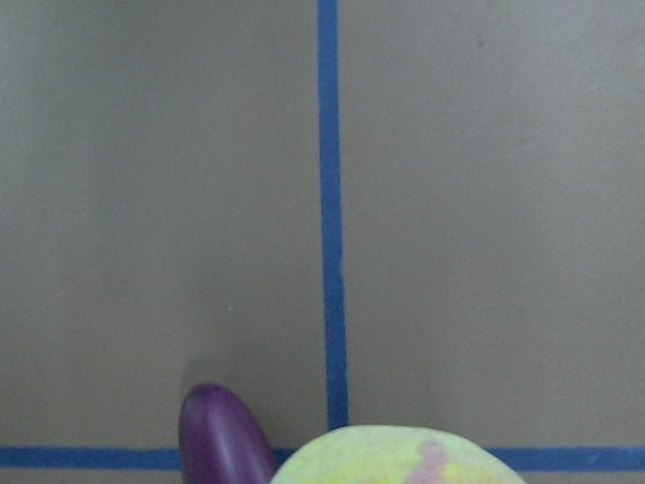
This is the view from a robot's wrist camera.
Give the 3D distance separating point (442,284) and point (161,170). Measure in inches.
6.0 inches
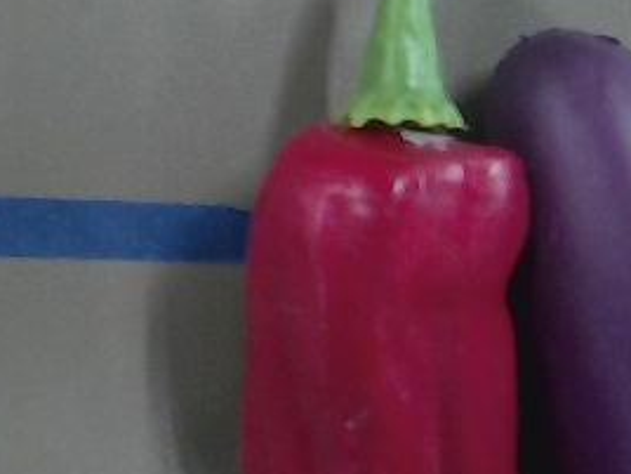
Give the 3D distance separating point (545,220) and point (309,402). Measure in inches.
1.8 inches
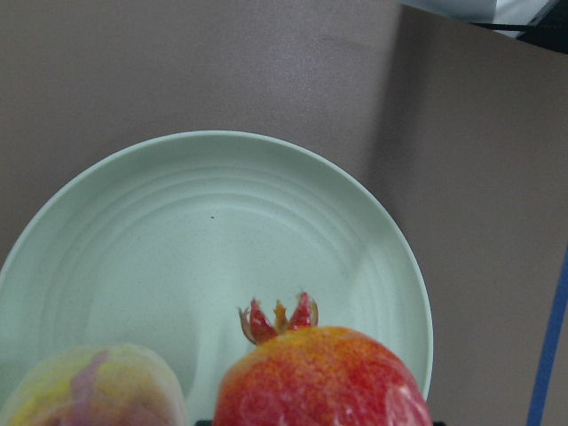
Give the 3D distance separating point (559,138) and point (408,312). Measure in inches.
6.2 inches
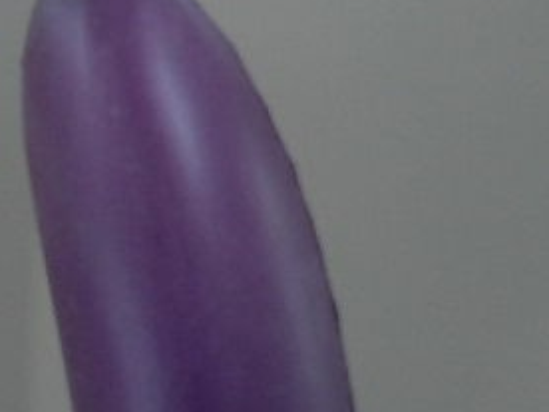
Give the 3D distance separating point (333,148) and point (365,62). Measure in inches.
1.2 inches
